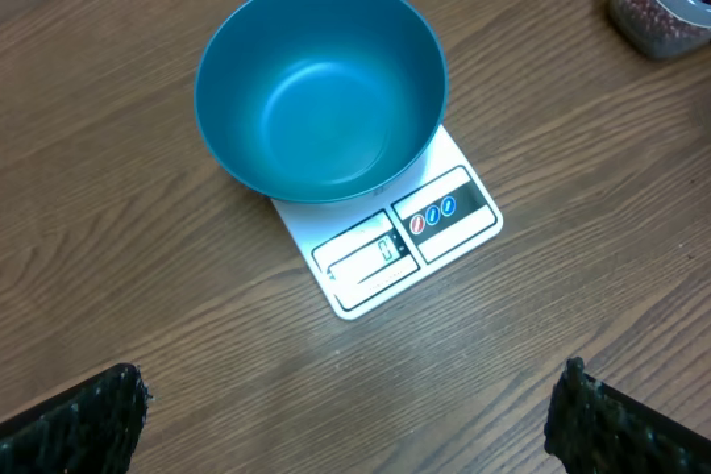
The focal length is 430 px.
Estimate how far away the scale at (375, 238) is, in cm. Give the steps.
Actual span ≈ 15.1 cm
Opposite edges: (307, 264), (472, 170)
Apparent span = √((472 − 307)² + (264 − 170)²) = 190 px
Depth = focal length × actual span / apparent span = 430 × 15.1 / 190 = 34.2 cm
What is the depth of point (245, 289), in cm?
35.2
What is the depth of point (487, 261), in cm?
34.6
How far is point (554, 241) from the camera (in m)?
0.346
